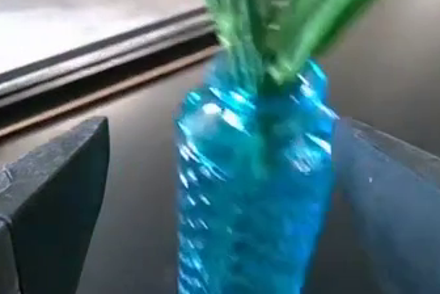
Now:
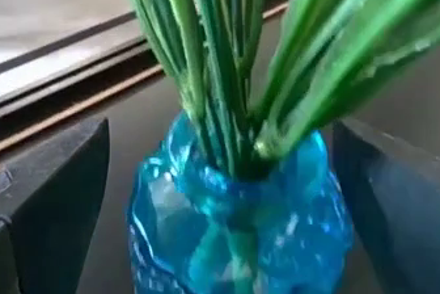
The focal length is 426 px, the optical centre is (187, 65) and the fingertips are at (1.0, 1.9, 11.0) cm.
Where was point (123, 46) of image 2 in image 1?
[169, 34]
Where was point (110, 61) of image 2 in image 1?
[159, 45]
